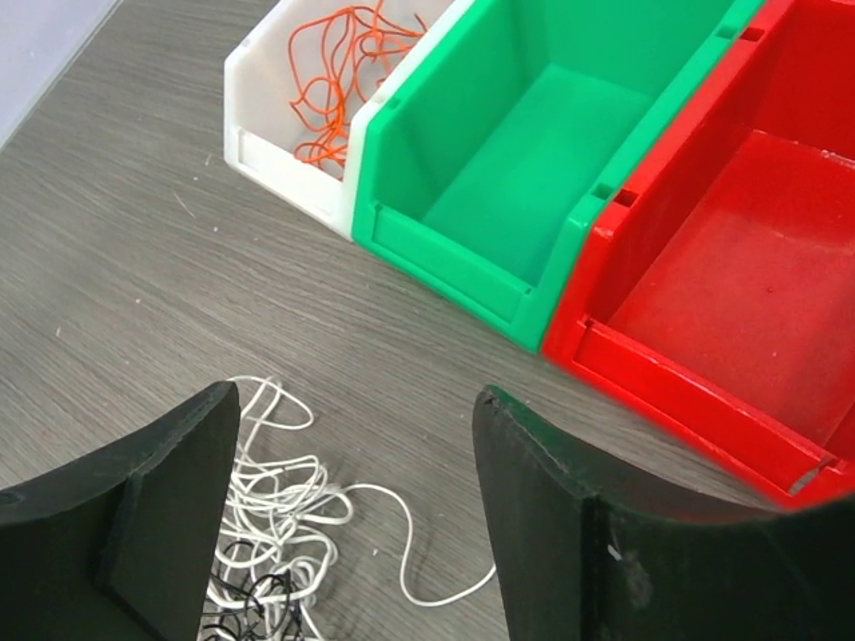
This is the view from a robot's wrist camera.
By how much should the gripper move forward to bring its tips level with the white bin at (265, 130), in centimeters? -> 25.7
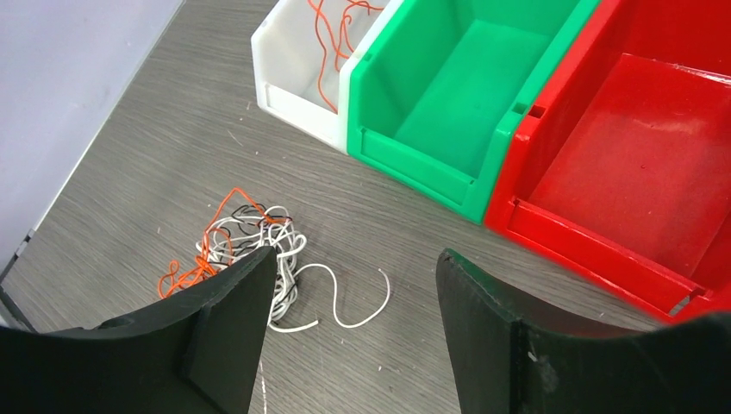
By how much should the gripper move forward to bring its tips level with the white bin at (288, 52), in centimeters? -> 25.3
